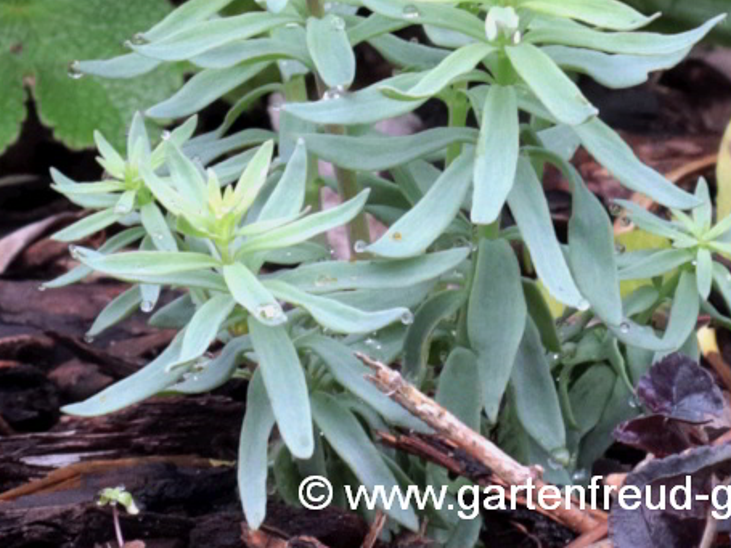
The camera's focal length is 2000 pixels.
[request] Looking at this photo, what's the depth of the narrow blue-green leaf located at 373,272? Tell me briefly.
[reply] The narrow blue-green leaf located at 373,272 lies at roughly 35.5 centimeters from the camera.
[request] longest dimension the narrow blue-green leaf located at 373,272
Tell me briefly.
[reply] Taking its longest dimension, the narrow blue-green leaf located at 373,272 measures about 3.5 centimeters.
